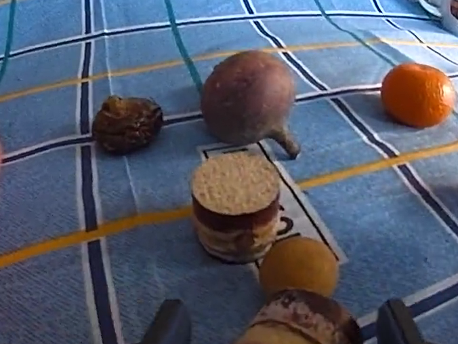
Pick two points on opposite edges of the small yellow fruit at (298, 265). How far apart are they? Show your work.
True span ≈ 2.8 cm
Edge pixels: (258, 266), (338, 265)
Span in the image = sqrt((338 - 258)^2 + (266 - 265)^2) = 80 px
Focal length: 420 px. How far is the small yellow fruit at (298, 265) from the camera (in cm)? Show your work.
Distance = focal length * true span / span in the image = 420 * 2.8 / 80 = 14.7 cm
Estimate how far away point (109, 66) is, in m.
0.281
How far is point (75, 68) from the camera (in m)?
0.277
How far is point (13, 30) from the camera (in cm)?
29.6
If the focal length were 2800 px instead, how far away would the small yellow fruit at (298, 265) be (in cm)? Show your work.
Distance = focal length * true span / span in the image = 2800 * 2.8 / 80 = 98.0 cm
